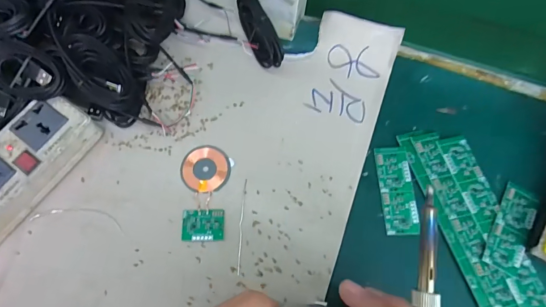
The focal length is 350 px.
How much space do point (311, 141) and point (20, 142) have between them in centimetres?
24.3

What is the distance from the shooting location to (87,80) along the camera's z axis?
0.275 meters

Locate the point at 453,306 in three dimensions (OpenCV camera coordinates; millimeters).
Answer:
(133, 114, 273)

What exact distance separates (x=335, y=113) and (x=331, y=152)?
0.038m

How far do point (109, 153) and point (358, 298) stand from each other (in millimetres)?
231

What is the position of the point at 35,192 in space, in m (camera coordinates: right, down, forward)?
(-0.193, 0.032, 0.267)

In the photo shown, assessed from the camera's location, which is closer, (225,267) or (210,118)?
(225,267)

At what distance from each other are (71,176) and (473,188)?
0.335 m

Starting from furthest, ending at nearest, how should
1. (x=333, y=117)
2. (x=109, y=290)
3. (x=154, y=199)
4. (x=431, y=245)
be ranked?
(x=333, y=117), (x=154, y=199), (x=109, y=290), (x=431, y=245)

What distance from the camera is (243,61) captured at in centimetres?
33.5

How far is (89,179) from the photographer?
11.44 inches

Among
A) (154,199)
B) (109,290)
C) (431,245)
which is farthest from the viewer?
(154,199)

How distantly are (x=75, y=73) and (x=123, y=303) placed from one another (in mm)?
188

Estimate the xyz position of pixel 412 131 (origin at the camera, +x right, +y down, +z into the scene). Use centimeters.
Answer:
(12.0, -1.9, 31.7)

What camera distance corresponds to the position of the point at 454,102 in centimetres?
33.2

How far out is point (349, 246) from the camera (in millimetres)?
274

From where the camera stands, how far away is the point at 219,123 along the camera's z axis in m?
0.311

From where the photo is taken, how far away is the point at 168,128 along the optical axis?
30.5 centimetres

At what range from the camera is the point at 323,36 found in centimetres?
34.2

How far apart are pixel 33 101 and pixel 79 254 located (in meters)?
0.136

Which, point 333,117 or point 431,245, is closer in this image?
point 431,245

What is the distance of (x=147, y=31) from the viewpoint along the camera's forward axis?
30.9 centimetres

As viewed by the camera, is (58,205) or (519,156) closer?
(58,205)
